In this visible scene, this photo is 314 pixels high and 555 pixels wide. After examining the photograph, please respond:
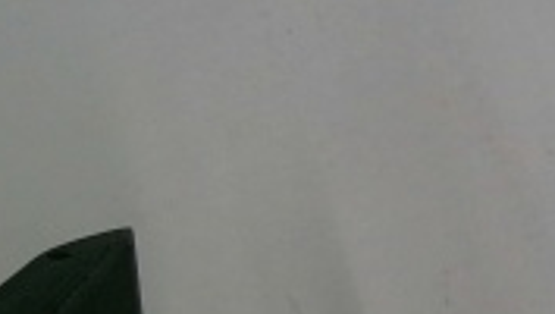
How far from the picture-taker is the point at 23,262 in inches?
9.59

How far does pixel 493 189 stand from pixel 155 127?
0.125 metres

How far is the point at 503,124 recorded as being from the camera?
25.0cm

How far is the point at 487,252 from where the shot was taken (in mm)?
234

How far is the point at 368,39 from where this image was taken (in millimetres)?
265

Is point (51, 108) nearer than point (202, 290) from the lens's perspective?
No

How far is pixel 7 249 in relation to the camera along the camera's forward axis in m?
0.245

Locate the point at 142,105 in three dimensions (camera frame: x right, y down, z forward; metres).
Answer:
(-0.048, -0.018, 0.261)

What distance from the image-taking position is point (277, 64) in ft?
0.864

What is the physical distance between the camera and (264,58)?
0.265 meters

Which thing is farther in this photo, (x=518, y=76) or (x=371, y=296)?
(x=518, y=76)

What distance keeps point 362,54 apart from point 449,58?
0.034 m

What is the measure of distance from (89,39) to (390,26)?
0.372ft

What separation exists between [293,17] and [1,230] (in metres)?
0.130

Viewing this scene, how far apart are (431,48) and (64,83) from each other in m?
0.137

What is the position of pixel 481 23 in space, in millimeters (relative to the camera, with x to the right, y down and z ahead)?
(81, -52, 266)

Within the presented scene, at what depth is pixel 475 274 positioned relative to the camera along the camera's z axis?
0.231 metres

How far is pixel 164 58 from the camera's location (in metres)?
0.267

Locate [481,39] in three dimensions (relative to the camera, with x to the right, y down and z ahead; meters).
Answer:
(0.080, -0.046, 0.263)

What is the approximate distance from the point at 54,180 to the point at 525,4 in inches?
7.48

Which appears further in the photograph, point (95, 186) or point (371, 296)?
point (95, 186)
